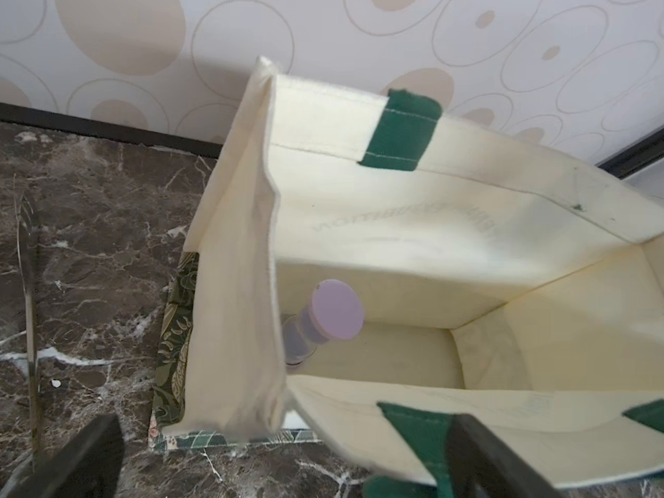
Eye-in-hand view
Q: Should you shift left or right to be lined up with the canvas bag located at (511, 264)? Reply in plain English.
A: Confirmed: right.
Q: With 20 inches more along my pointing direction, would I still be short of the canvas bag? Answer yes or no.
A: No.
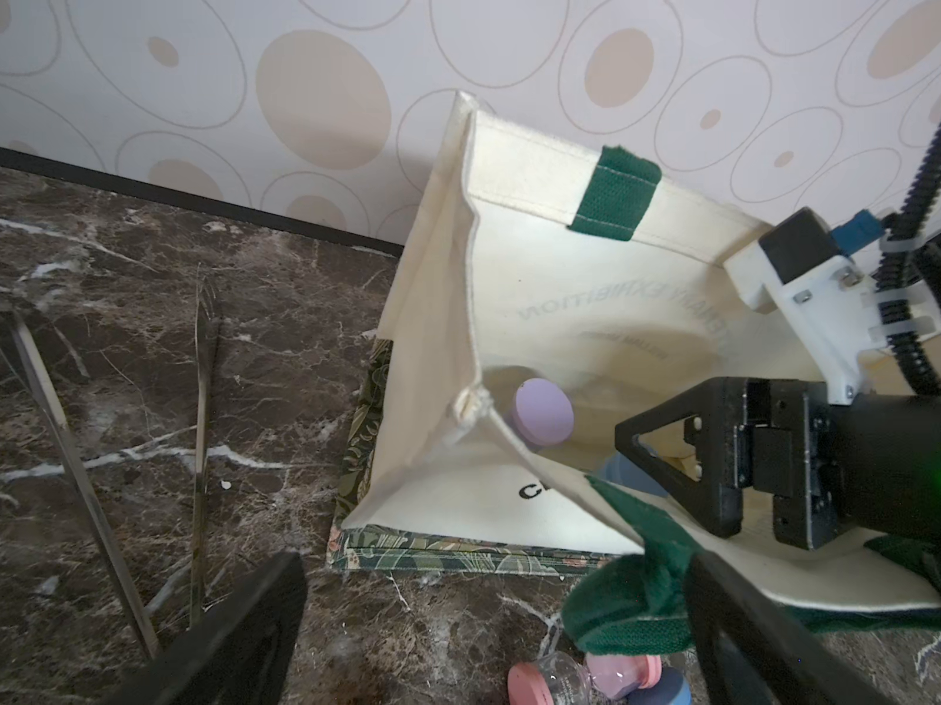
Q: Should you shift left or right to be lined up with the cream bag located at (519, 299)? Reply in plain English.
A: Confirmed: right.
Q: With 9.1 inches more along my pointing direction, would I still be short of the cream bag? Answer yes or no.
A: No.
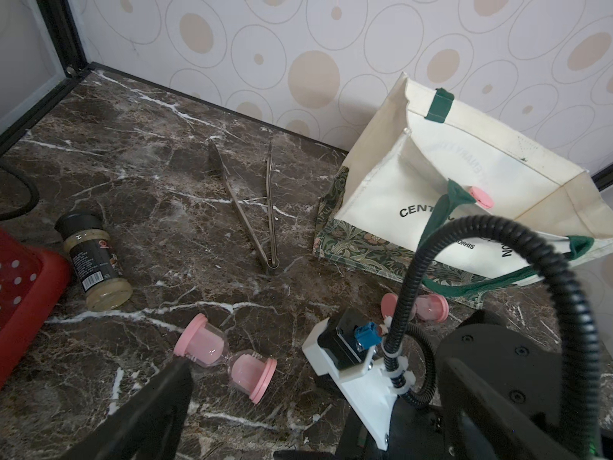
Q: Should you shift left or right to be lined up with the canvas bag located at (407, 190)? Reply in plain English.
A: Confirmed: right.
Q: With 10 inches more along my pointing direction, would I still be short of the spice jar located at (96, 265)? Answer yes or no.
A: No.
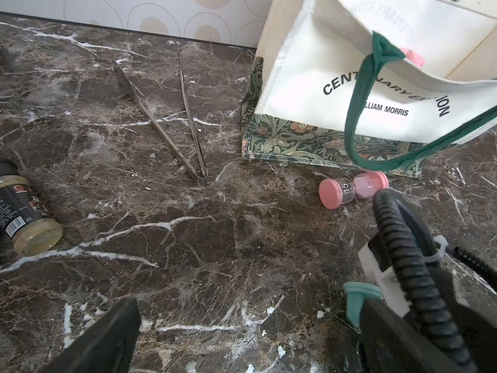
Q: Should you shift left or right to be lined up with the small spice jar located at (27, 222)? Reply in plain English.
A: Confirmed: left.
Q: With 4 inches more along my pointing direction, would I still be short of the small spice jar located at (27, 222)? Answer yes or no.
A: Yes.
